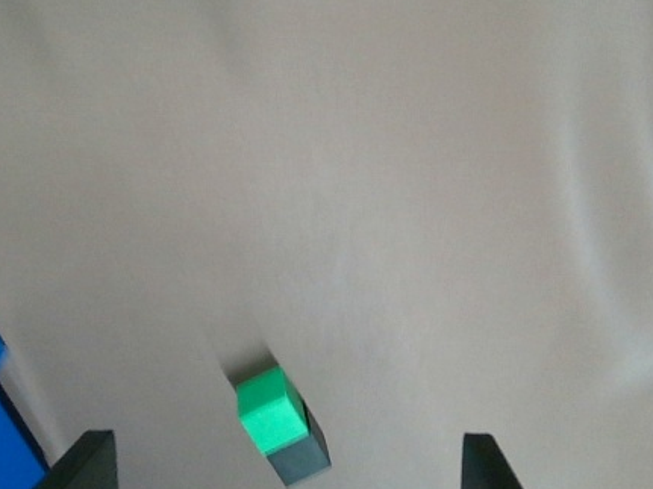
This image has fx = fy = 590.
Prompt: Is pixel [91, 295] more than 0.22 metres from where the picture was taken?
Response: Yes

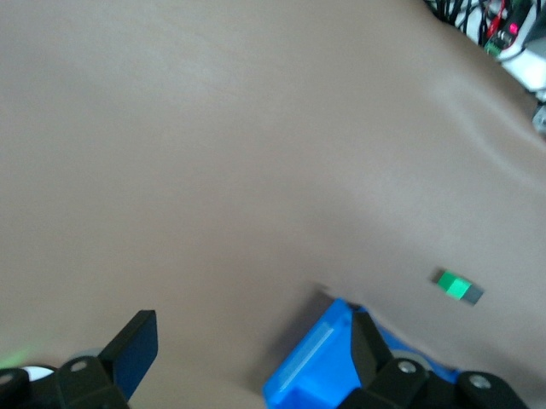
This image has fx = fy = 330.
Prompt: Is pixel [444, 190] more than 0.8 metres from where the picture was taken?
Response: No

